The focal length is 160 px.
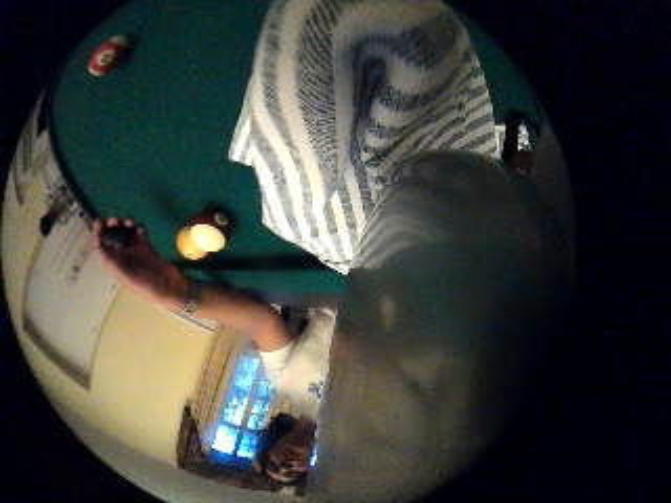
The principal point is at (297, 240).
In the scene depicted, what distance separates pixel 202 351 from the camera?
177.1 centimetres

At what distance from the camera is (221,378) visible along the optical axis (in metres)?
1.56

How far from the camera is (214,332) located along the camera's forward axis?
6.547ft

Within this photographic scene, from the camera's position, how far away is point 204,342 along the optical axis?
184.9cm

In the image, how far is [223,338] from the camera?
185.4 centimetres

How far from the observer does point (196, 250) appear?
0.23 meters
